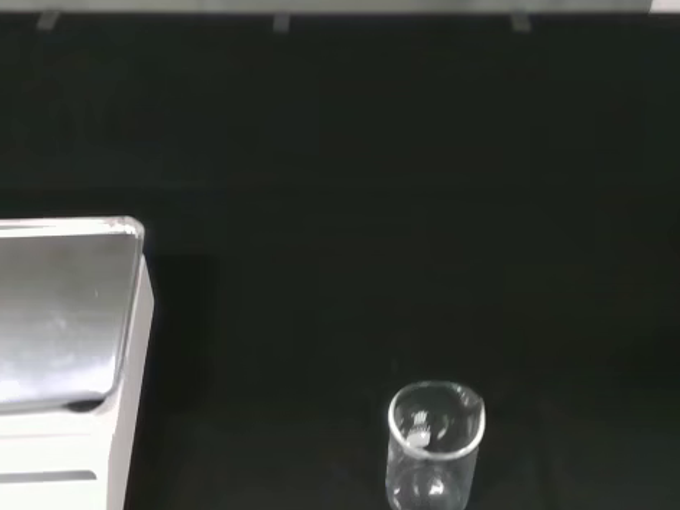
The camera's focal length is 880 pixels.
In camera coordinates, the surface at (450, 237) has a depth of 71.3cm.
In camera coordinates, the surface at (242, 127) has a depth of 82.2cm.
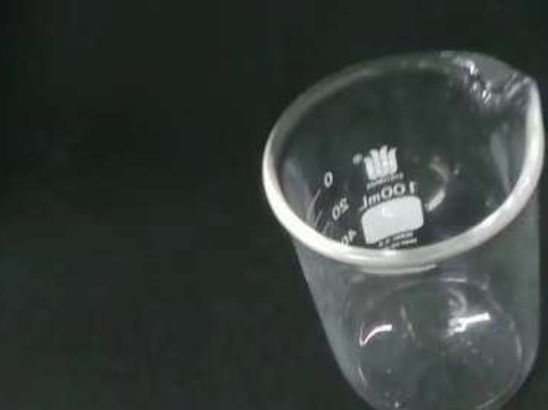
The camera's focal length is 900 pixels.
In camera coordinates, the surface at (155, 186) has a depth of 28.9cm.
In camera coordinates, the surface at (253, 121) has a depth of 29.7cm.
